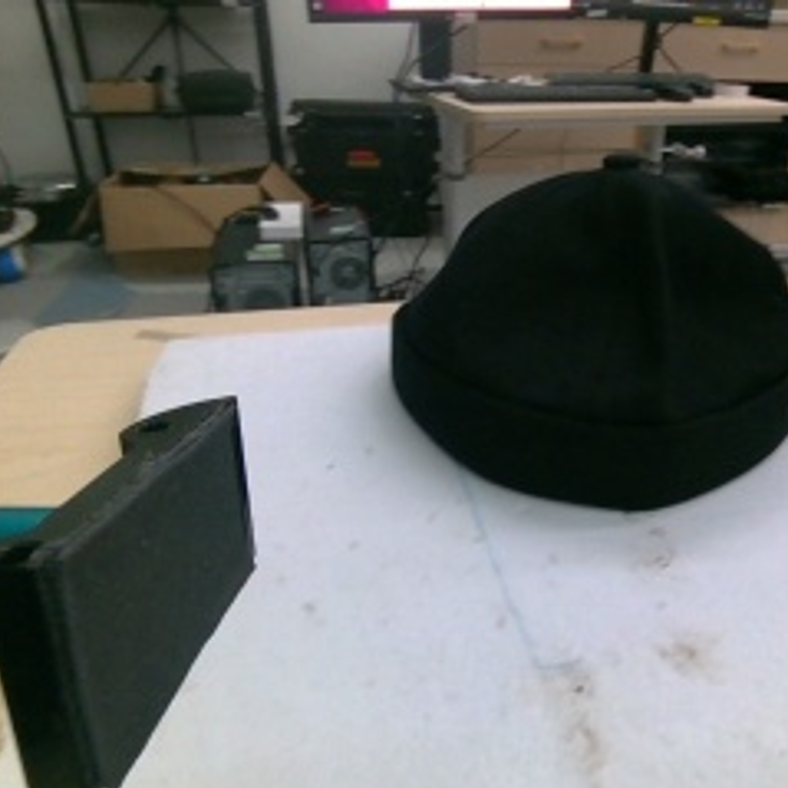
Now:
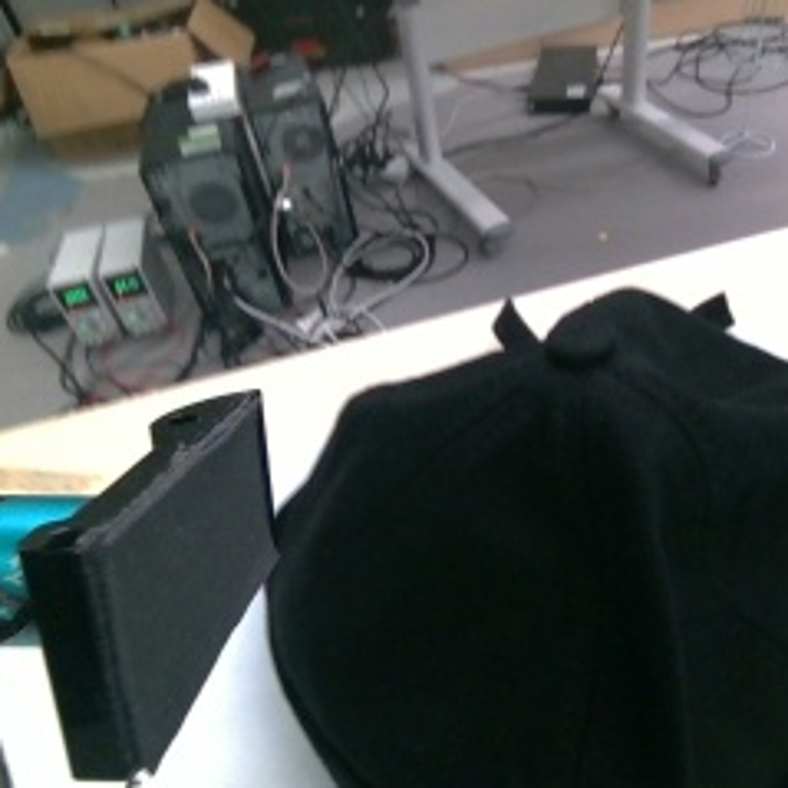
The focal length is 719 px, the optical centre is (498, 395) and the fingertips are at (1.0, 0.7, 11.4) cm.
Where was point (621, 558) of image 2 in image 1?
[636, 256]
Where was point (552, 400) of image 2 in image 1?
[604, 179]
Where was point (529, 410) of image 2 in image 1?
[590, 184]
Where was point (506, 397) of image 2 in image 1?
[577, 181]
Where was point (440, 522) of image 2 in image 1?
[528, 244]
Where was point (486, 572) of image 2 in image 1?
[554, 269]
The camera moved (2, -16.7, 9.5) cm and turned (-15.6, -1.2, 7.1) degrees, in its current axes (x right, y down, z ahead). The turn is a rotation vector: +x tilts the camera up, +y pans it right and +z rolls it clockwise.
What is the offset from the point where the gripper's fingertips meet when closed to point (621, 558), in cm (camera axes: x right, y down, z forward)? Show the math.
In image 1: (636, 256)
Lens distortion: small
Without the rotation = (636, 256) rotated by (15.6, 1.2, -7.1) degrees = (633, 16)
Disparity in y = 16 - 558 = -542 px
Pixels from centre = 16 - 395 = -379 px
Depth = (focal length × move down - pixels from centre × move ahead) / disparity = (719 × (-16.7) - (-379) × 9.5) / (-542) = (-12007.3 - (-3600.5)) / (-542) = -8406.8 / (-542) = 15.5 cm
Right of the camera = (x - centre x) × depth / focal length = (621 - 498) × 15.5 / 719 = 2.7 cm
Down from the camera = (y - centre y) × depth / focal length = (558 - 395) × 15.5 / 719 = 3.5 cm
From the fingertips = (right, down, depth) - fingertips = (2.7, 3.5, 15.5) - (1.0, 0.7, 11.4) = (1.7, 2.8, 4.1) cm
Would the fingertips close on that exact spot? no
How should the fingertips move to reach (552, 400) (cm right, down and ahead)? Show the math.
In image 1: (604, 179)
Lens distortion: small
Without the rotation = (604, 179) rotated by (15.6, 1.2, -7.1) degrees = (590, -76)
Disparity in y = -76 - 400 = -476 px
Pixels from centre = -76 - 395 = -471 px
Depth = (focal length × move down - pixels from centre × move ahead) / disparity = (719 × (-16.7) - (-471) × 9.5) / (-476) = (-12007.3 - (-4474.5)) / (-476) = -7532.8 / (-476) = 15.8 cm
Right of the camera = (x - centre x) × depth / focal length = (552 - 498) × 15.8 / 719 = 1.2 cm
Down from the camera = (y - centre y) × depth / focal length = (400 - 395) × 15.8 / 719 = 0.1 cm
From the fingertips = (right, down, depth) - fingertips = (1.2, 0.1, 15.8) - (1.0, 0.7, 11.4) = (0.2, -0.6, 4.4) cm
Would the fingertips close on that exact spot? no
